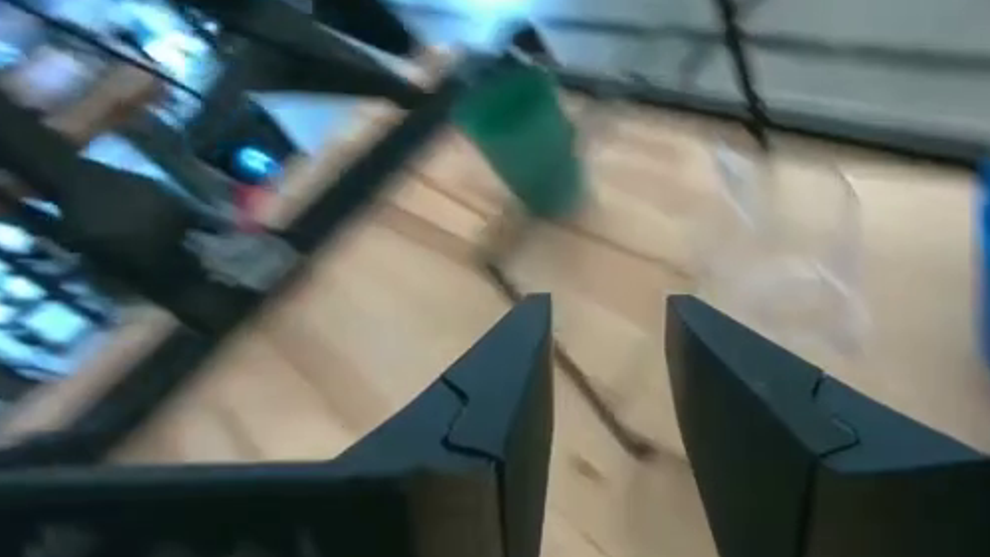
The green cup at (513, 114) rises eleven centimetres from the table.
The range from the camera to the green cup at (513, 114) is forty-nine centimetres.
